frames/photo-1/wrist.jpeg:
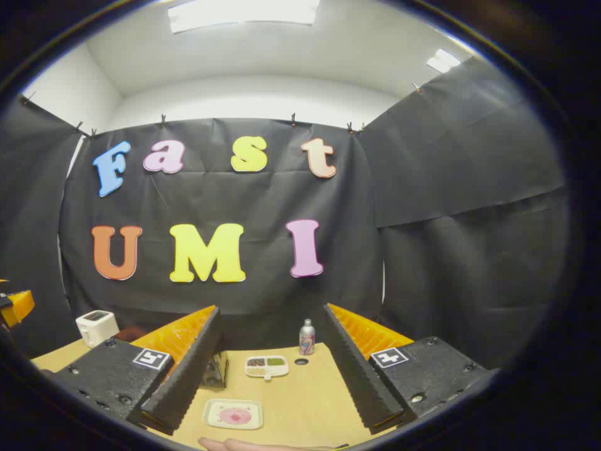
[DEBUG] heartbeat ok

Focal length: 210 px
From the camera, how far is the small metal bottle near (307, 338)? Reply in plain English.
That's 68.3 centimetres.
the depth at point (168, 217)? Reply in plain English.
About 76.4 centimetres from the camera.
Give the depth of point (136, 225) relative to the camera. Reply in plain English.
Close to 69.9 centimetres.
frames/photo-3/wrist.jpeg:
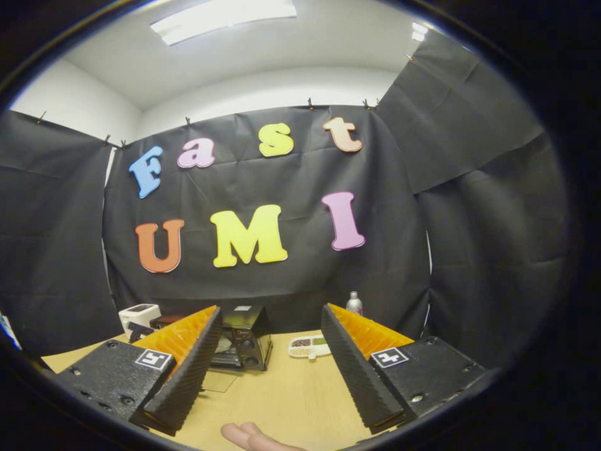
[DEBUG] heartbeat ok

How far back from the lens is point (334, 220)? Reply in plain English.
About 89.8 centimetres from the camera.
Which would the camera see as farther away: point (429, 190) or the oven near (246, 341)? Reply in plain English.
Point (429, 190) sits farther back.
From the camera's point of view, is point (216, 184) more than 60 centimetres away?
Yes
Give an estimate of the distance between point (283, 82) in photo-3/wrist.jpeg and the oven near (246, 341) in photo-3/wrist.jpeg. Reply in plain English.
Around 210.0 centimetres.
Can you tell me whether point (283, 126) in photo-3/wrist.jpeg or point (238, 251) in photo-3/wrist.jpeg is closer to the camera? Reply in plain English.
It looks like point (238, 251) in photo-3/wrist.jpeg is nearer.
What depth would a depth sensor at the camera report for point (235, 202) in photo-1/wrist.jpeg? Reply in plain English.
87.8 centimetres or so.
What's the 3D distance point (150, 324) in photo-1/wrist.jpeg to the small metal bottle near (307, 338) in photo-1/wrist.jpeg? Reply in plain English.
It's about 71.3 centimetres.
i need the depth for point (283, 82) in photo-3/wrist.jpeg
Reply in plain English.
The depth is 141.0 centimetres.
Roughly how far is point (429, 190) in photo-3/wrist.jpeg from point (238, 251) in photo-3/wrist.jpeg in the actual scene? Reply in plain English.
Approximately 97.1 centimetres.
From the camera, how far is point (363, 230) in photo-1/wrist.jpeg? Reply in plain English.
I'd estimate 101.7 centimetres.
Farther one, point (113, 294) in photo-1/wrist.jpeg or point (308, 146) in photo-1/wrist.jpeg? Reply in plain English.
Point (308, 146) in photo-1/wrist.jpeg is deeper.
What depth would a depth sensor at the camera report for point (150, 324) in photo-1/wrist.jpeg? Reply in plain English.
I'd say 61.5 centimetres.
